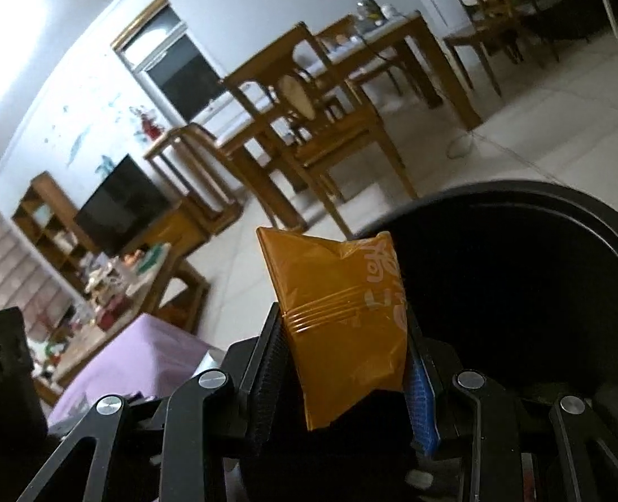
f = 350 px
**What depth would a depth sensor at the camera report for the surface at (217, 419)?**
Somewhere near 0.08 m.

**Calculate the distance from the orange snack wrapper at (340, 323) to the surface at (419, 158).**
Best guess: 2.25 m.

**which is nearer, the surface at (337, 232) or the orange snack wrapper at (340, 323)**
The orange snack wrapper at (340, 323), I think.

